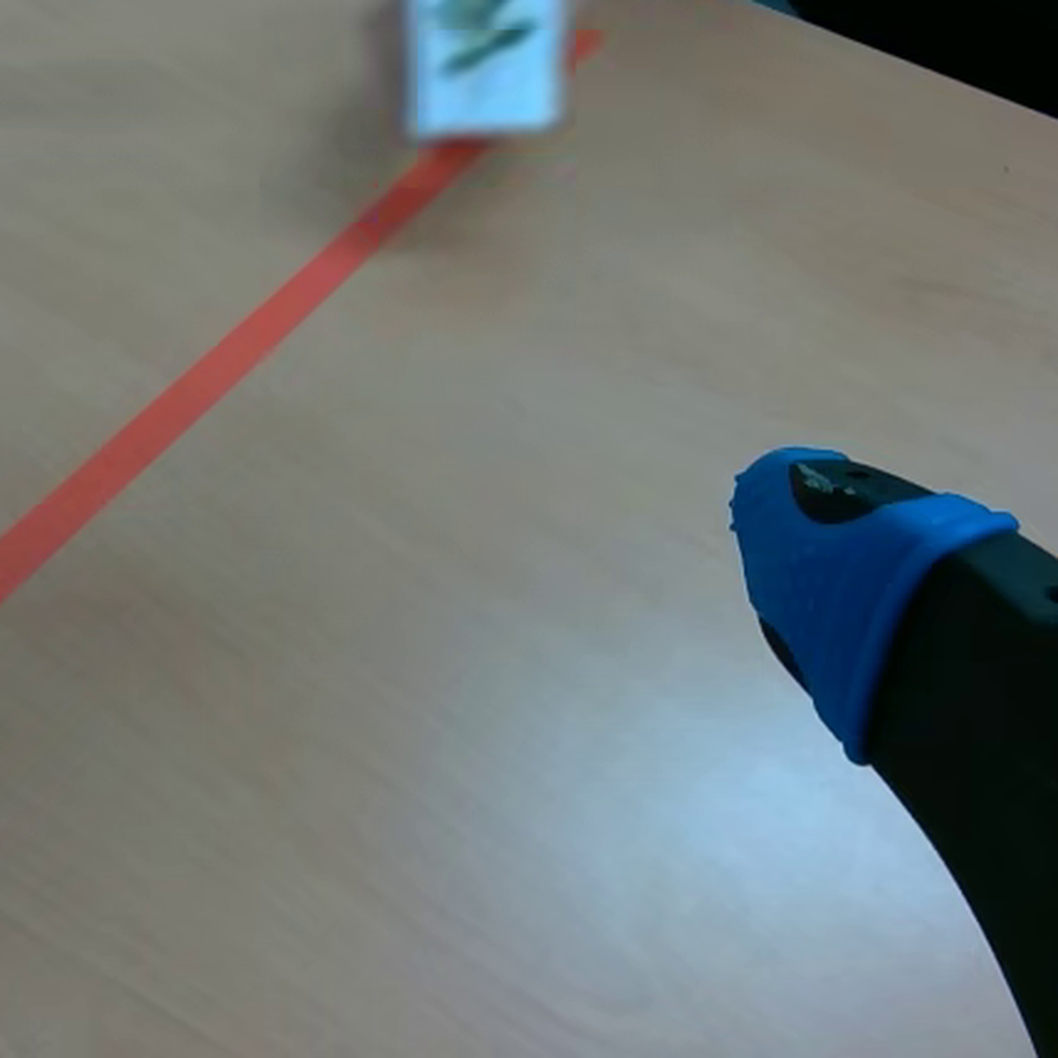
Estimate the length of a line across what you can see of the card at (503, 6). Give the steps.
Physical size ≈ 6.3 cm
Opposite edges: (406, 6), (569, 6)
Apparent size = 569 - 406 = 163 px
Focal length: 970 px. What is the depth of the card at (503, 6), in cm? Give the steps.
Distance = focal length × physical size / apparent size = 970 × 6.3 / 163 = 37.5 cm
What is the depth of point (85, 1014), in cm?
26.6
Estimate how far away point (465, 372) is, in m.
0.411
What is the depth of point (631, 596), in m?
0.355
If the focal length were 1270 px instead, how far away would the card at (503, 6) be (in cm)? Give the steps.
Distance = focal length × physical size / apparent size = 1270 × 6.3 / 163 = 49.1 cm
